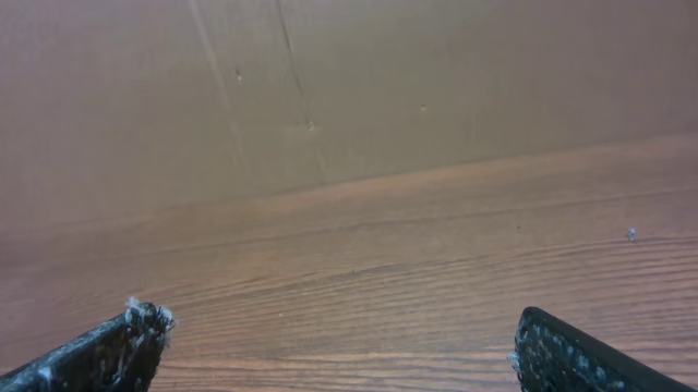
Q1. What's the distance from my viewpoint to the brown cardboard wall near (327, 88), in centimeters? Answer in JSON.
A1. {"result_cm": 59.5}

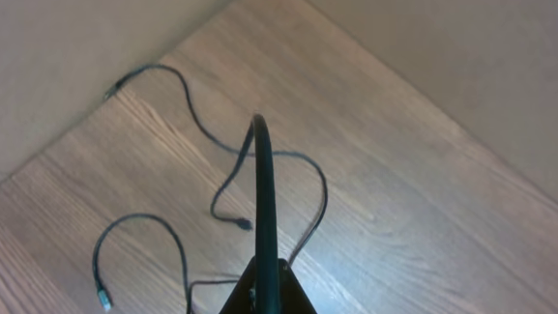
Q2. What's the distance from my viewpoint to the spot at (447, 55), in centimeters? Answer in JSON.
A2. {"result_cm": 52.8}

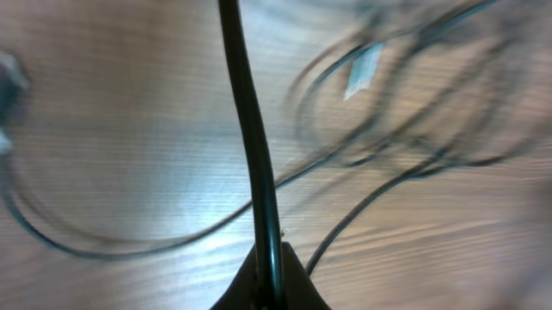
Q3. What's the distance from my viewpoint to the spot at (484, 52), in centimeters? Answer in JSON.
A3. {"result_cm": 20.4}

